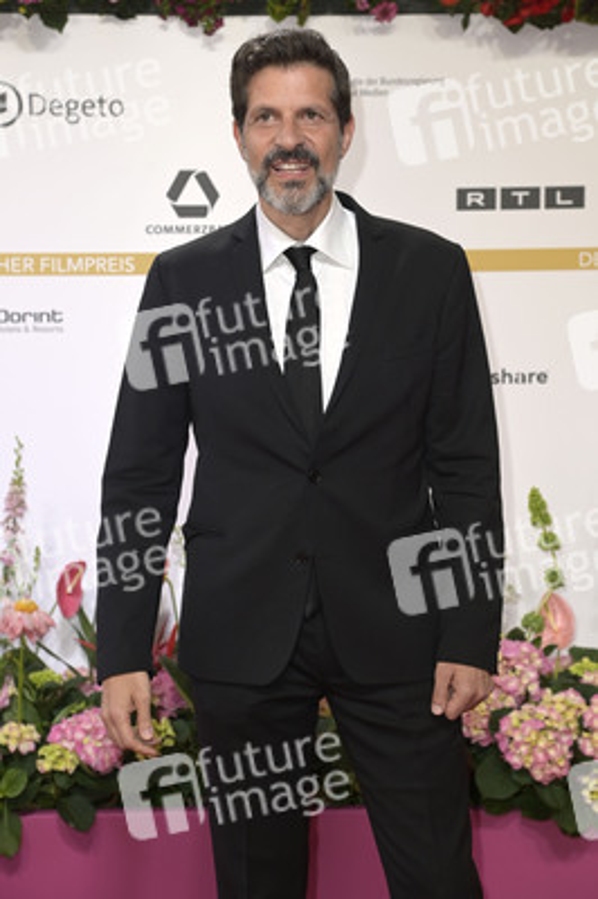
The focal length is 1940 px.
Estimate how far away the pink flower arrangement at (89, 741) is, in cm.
320.0
